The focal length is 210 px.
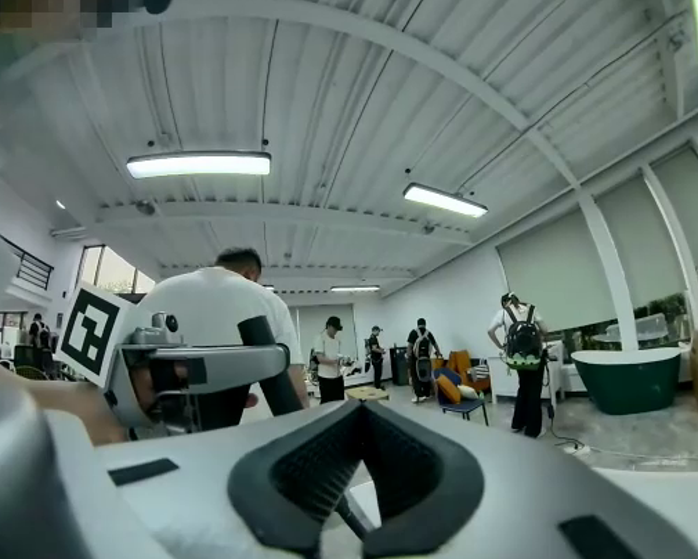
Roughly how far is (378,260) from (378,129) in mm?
2671

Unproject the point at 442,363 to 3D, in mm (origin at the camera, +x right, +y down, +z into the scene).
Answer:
(1694, 1512, 3367)

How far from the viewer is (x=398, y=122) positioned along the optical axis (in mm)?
1425

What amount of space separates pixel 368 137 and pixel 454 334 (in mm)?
3648

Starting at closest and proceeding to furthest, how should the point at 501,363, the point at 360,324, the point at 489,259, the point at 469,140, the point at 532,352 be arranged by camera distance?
the point at 532,352
the point at 469,140
the point at 501,363
the point at 489,259
the point at 360,324

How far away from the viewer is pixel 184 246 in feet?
8.944

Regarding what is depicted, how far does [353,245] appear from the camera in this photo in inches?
132.47

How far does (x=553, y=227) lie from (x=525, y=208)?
0.497 m

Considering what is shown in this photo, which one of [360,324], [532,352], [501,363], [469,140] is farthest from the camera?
[360,324]

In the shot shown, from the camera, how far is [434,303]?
13.949 ft

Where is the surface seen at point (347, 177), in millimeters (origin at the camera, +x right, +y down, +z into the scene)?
(-24, -1015, 1987)

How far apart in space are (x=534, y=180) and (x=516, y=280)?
151.1 cm

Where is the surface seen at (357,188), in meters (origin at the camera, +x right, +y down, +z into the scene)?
(0.079, -0.973, 2.155)

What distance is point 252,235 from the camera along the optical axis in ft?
9.093

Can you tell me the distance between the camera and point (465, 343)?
3437 mm

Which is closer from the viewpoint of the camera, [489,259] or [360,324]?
[489,259]

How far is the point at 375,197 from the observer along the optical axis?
2.302 meters

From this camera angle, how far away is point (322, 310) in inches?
190.13

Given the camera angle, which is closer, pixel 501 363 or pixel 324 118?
pixel 324 118

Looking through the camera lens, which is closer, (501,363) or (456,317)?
(501,363)

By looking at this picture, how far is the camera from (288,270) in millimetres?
3790

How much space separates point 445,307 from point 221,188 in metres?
4.136

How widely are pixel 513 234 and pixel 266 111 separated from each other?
3487mm
